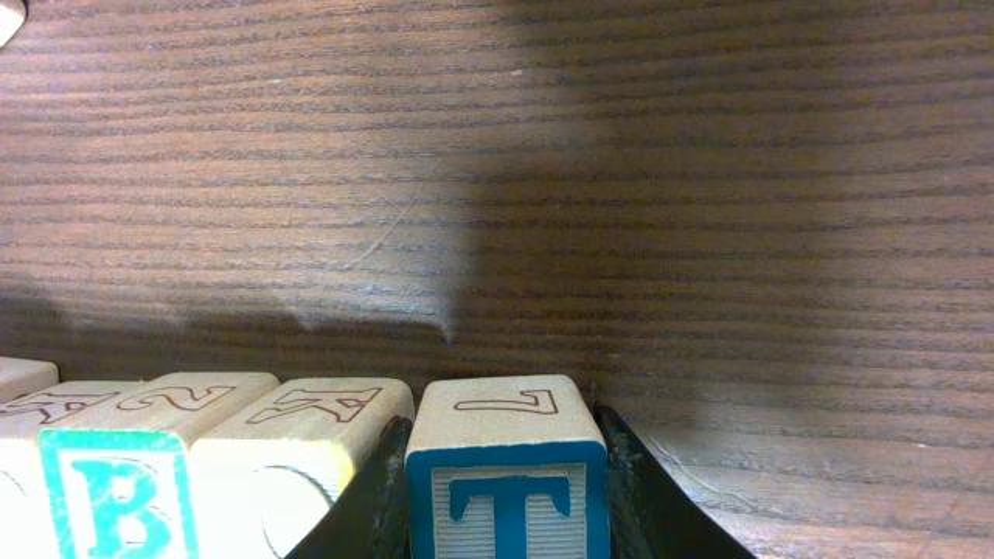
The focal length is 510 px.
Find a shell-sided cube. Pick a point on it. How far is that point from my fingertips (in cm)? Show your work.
Where the fingertips would meet: pixel (491, 462), depth ≈ 9.5 cm
Shell-sided cube: pixel (505, 447), depth ≈ 7.5 cm
Ahead = object depth - fingertip depth = 7.5 - 9.5 = -2.0 cm
Right of the fingertips ≈ 0.2 cm
Down from the fingertips ≈ -0.9 cm
Distance = √(ahead² + right² + down²) = √((-2.0)² + 0.2² + (-0.9)²) = 2.2 cm
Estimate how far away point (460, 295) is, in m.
0.10
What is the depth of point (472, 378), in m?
0.11
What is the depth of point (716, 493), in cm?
10.1
